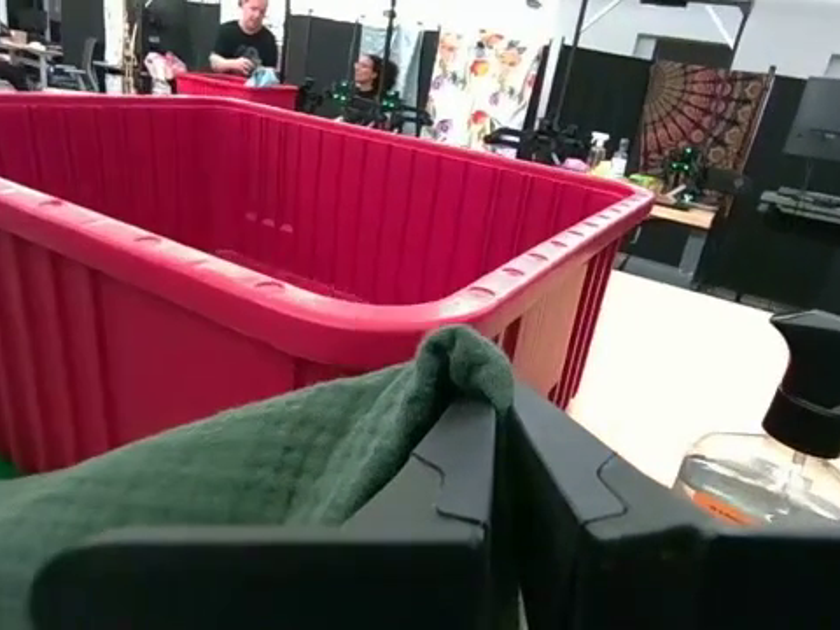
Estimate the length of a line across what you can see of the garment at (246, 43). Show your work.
Real size ~ 35.1 cm
Endpoints: (216, 37), (276, 49)
Apparent size = sqrt((276 - 216)**2 + (49 - 37)**2) = 61 px
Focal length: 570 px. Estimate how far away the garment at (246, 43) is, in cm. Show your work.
Distance from the camera = focal length * real size / apparent size = 570 * 35.1 / 61 = 328.0 cm
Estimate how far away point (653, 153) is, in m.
3.262
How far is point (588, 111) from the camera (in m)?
3.339
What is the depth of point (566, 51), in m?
3.286
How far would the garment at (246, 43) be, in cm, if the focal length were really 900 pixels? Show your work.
Distance from the camera = focal length * real size / apparent size = 900 * 35.1 / 61 = 517.9 cm
